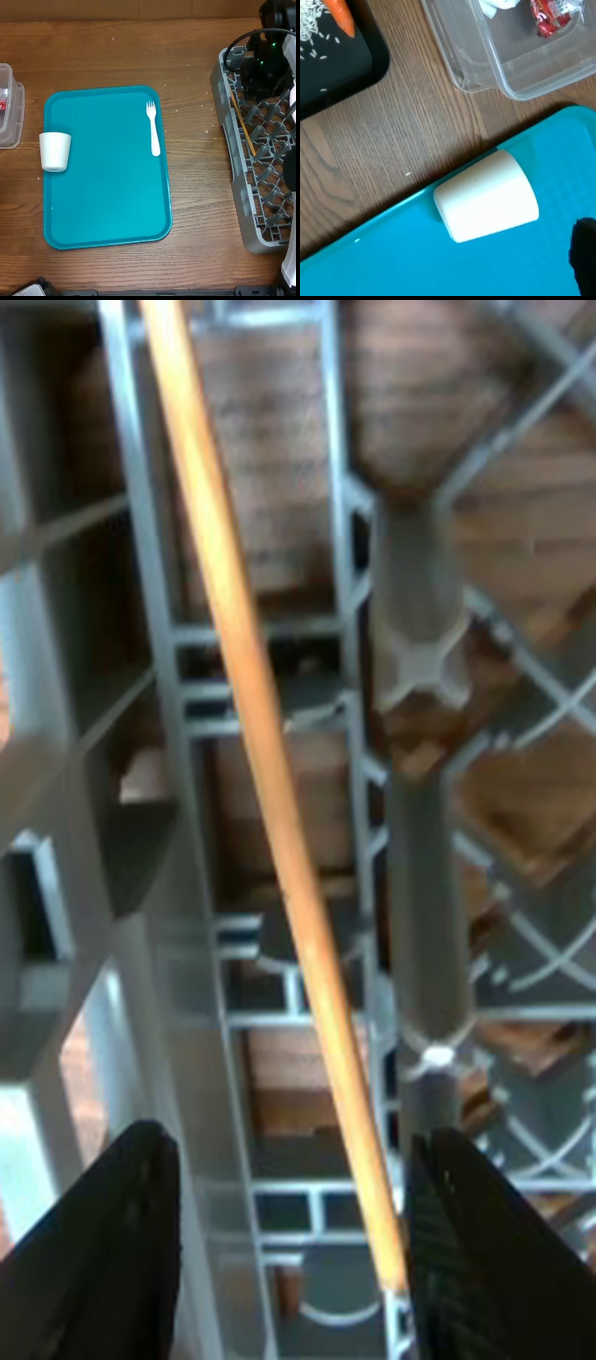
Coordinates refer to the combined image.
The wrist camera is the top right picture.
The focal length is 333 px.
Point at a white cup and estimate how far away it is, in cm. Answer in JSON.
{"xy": [488, 196], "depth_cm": 31.9}
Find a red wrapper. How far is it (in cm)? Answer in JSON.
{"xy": [554, 12], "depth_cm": 34.1}
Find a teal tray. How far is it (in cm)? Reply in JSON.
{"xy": [383, 255], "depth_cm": 35.6}
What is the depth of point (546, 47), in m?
0.377
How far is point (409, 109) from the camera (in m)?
0.347
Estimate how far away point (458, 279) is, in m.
0.382
